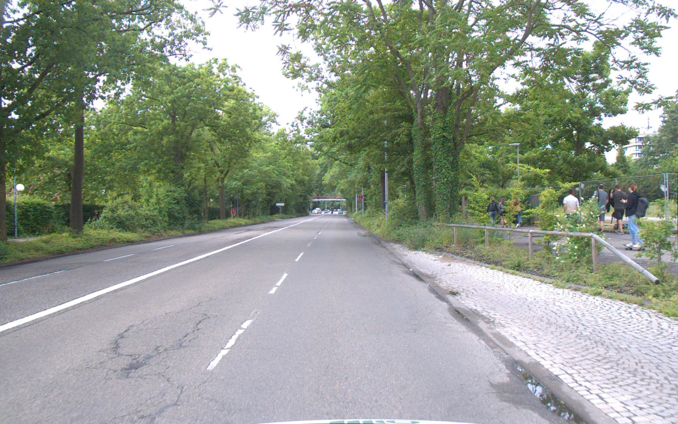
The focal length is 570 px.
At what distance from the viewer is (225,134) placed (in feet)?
151

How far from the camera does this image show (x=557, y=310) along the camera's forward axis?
785 centimetres

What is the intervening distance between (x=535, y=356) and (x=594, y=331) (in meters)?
1.36

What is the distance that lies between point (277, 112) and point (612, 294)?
1924 inches

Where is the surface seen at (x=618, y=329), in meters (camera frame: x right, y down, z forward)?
(3.15, 1.33, 6.55)

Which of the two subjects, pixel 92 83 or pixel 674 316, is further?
pixel 92 83

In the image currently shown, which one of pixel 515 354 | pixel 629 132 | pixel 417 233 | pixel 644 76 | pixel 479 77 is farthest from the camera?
pixel 629 132

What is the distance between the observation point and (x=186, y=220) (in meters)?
38.2

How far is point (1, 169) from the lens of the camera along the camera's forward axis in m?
20.3

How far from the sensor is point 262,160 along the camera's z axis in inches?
2796

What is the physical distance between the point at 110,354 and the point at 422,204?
17.9 metres

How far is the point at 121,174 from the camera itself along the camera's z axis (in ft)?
154

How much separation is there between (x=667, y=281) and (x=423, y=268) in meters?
5.90

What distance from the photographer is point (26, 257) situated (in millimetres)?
18993

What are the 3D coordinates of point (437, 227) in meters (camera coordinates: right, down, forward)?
(3.22, 0.63, 19.76)

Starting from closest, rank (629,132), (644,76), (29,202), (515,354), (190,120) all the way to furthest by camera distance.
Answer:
1. (515,354)
2. (644,76)
3. (629,132)
4. (29,202)
5. (190,120)

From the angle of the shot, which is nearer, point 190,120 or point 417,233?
point 417,233

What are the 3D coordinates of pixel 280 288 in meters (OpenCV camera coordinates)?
(-1.19, 1.40, 10.49)

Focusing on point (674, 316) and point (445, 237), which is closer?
point (674, 316)

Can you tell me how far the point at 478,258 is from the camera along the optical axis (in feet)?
48.9

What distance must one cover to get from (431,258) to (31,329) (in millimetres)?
10818

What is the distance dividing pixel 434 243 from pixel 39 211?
28430 millimetres

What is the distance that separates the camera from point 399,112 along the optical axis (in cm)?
2402
